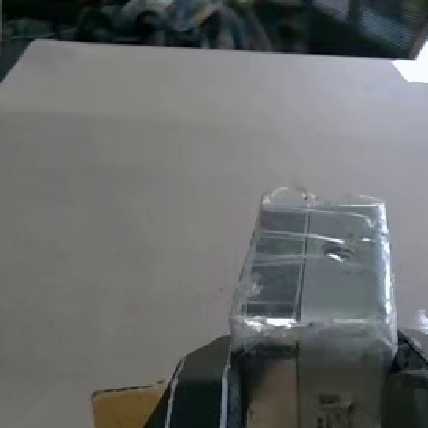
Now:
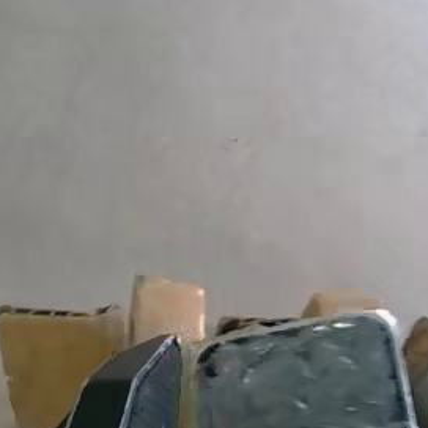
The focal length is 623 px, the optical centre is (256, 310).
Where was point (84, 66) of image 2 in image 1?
[98, 271]
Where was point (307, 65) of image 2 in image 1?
hidden
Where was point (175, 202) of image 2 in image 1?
[187, 342]
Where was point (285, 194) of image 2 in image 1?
hidden
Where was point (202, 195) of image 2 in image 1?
[206, 335]
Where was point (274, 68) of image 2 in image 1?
[238, 244]
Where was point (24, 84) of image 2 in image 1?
[57, 290]
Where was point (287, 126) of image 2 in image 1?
hidden
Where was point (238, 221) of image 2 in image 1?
hidden
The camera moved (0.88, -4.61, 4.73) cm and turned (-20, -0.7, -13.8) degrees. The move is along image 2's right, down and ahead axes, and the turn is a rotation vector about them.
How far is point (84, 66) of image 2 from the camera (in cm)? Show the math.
Match in image 1: (98, 271)
Lens distortion: small
Without the rotation = (98, 271) rotated by (20, 0.7, 13.8) degrees = (134, 0)
Disparity in y = 0 - 66 = -66 px
Pixels from centre = 0 - 310 = -310 px
Depth = (focal length * move down - pixels from centre * move ahead) / disparity = (623 * (-4.61) - (-310) * 4.73) / (-66) = (-2872.03 - (-1466.3)) / (-66) = -1405.73 / (-66) = 21.3 cm
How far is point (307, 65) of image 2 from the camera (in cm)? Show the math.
Match in image 1: hidden, so can't triangulate
Depth by eye ~ 24.5 cm
